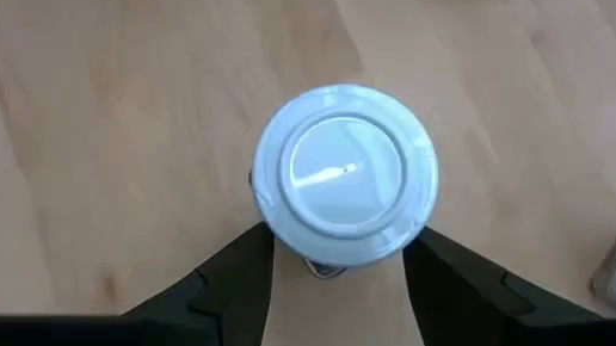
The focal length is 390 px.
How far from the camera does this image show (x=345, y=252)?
0.297 feet

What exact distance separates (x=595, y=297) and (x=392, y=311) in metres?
0.10

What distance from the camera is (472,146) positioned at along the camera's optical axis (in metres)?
0.20

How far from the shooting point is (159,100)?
20.3 cm

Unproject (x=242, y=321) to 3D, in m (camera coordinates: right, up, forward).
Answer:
(-0.012, -0.028, 0.071)

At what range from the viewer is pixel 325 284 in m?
0.19

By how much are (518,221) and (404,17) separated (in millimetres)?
125

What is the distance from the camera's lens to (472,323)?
2.75 inches

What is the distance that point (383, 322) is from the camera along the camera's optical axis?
0.18m

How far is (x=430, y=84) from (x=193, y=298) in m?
0.18

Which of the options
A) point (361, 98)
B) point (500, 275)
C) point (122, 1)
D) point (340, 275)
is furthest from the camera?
point (122, 1)

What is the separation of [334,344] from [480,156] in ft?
0.39

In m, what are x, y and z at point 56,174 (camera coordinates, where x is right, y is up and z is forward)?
(-0.129, -0.001, 0.195)

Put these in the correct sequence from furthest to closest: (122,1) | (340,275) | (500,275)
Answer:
(122,1) → (340,275) → (500,275)

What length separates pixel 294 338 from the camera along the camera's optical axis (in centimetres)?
18.3

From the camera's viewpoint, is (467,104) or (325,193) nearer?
(325,193)

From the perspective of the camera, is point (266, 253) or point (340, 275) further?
point (340, 275)

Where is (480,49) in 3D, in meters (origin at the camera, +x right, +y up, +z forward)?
(0.095, 0.068, 0.213)

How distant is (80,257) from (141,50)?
0.370ft

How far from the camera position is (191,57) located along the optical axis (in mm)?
208

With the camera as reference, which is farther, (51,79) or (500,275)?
(51,79)

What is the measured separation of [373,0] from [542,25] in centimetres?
9.7

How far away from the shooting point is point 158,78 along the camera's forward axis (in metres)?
0.21
